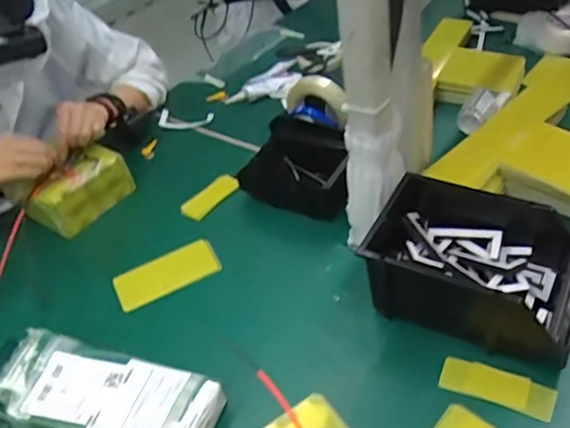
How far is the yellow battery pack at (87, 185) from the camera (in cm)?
90.0
